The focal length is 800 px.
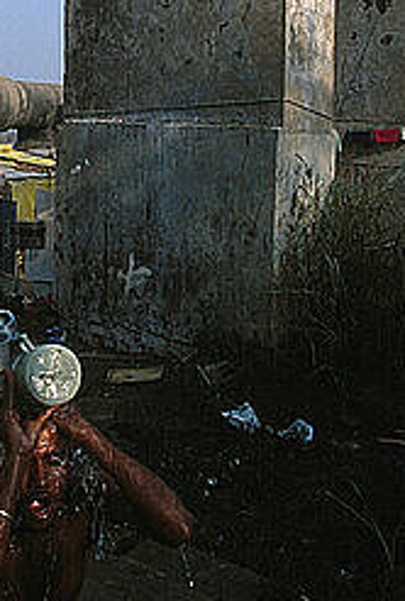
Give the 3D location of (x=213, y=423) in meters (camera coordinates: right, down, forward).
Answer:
(0.04, 0.57, 3.98)

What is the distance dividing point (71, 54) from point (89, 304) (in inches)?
64.9

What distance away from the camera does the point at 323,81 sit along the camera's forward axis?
4765 mm

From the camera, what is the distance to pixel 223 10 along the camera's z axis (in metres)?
4.43

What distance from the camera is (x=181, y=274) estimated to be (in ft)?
15.6

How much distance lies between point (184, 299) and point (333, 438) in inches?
51.6

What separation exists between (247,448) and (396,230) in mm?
1869

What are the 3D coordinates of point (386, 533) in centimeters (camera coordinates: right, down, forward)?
(64, 80, 308)

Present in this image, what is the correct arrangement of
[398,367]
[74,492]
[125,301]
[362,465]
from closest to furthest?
1. [74,492]
2. [362,465]
3. [398,367]
4. [125,301]

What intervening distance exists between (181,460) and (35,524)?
6.08ft

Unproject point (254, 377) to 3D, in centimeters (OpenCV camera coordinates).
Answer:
(27, 38, 440)

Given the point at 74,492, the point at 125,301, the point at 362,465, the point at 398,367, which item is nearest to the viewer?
the point at 74,492

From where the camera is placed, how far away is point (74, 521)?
1890mm

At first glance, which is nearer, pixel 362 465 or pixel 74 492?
pixel 74 492

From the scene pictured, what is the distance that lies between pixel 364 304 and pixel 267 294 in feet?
1.70

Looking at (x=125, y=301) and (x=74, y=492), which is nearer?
(x=74, y=492)

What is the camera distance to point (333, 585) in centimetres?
282

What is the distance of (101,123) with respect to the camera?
4.95 meters

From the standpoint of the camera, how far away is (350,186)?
4.85 meters

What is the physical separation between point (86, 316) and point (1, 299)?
126 centimetres

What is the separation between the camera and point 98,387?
445 centimetres

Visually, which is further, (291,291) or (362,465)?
(291,291)

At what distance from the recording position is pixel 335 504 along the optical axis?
3278 mm
